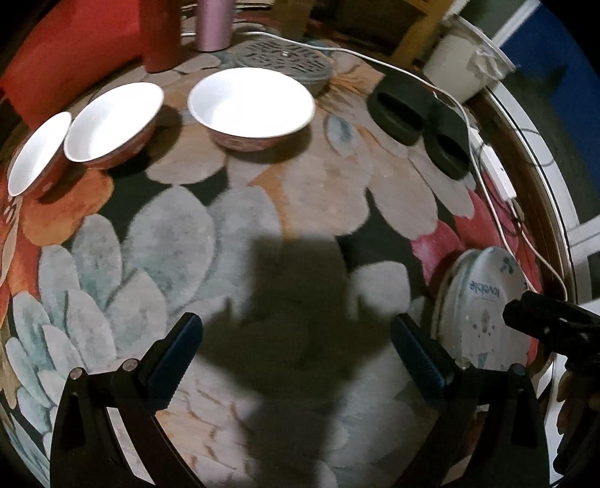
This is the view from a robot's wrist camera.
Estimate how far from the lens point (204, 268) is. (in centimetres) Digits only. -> 16.8
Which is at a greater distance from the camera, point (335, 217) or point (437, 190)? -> point (437, 190)
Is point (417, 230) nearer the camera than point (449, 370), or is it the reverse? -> point (449, 370)
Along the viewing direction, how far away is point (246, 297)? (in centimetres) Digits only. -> 17.1
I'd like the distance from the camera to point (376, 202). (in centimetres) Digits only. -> 23.2
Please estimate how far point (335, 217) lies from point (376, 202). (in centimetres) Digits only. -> 5.6
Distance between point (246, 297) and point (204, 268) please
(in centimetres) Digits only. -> 4.0
